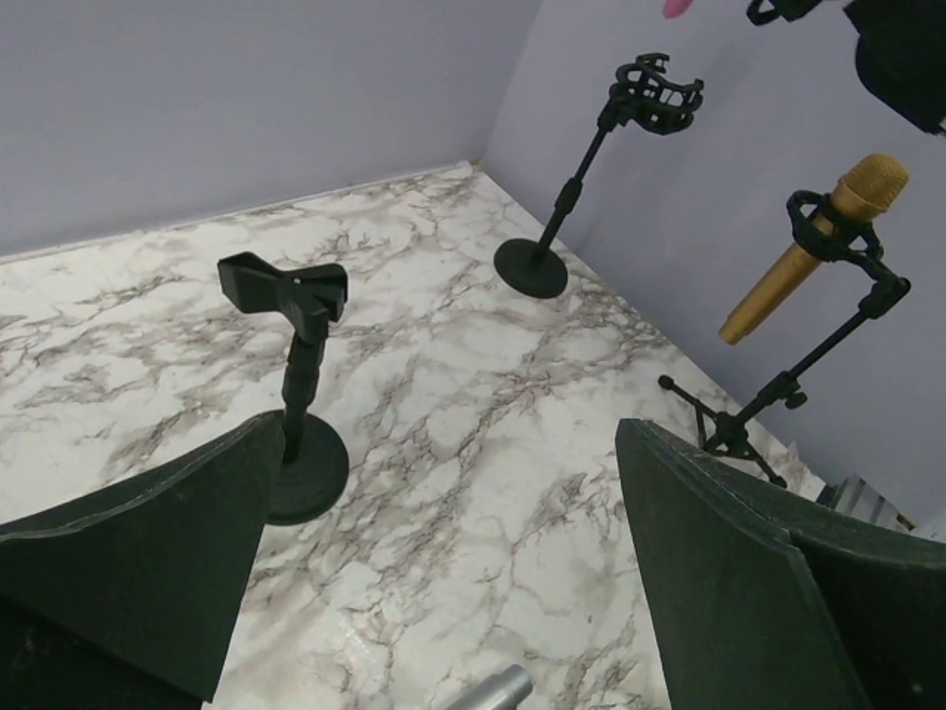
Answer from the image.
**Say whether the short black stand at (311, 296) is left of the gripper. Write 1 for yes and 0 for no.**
1

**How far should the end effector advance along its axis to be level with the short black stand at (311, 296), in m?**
Close to 0.172 m.

